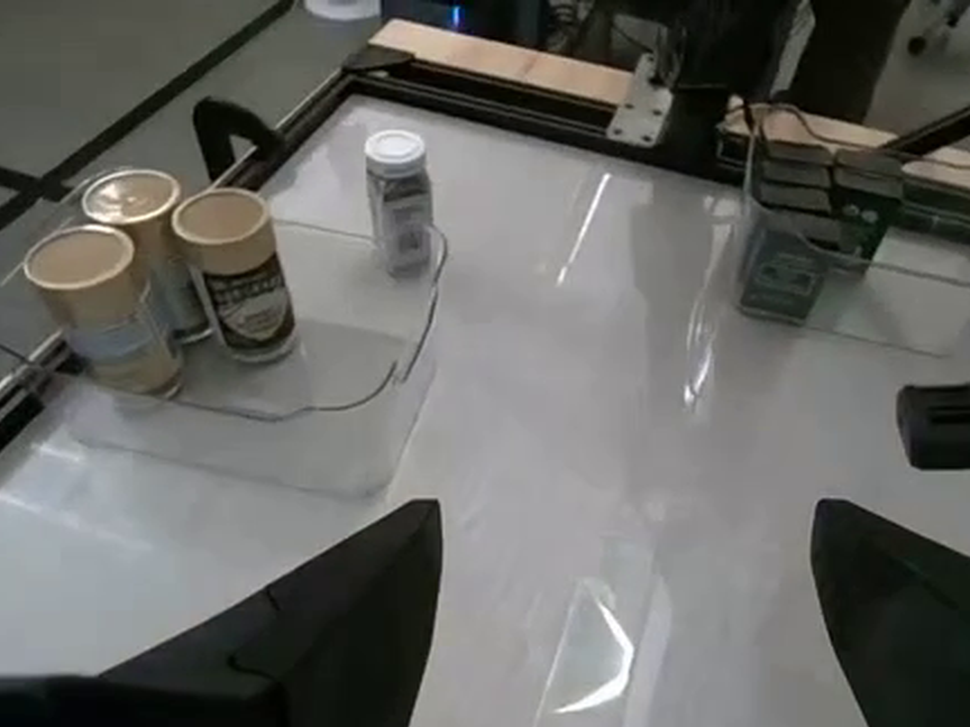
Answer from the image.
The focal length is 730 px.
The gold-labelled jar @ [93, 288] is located 0.428 m from the end effector's fingertips.
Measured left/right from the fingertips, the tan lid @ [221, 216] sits 0.233 m left.
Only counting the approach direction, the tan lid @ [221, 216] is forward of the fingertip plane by 0.380 m.
